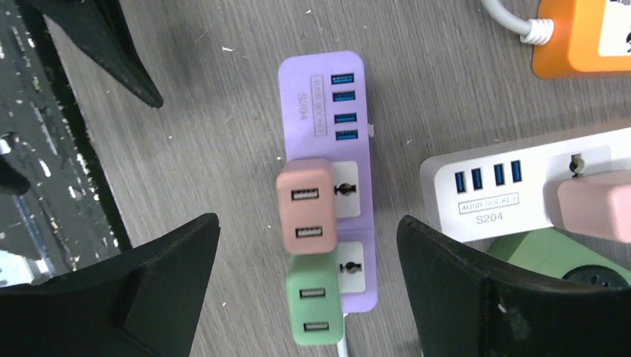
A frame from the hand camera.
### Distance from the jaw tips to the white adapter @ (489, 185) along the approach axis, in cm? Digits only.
3.3

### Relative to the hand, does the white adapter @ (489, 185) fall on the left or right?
right

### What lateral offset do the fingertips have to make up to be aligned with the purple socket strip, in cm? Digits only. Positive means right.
0.9

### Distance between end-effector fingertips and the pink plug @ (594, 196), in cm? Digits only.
13.1

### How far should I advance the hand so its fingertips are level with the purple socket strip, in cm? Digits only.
7.7

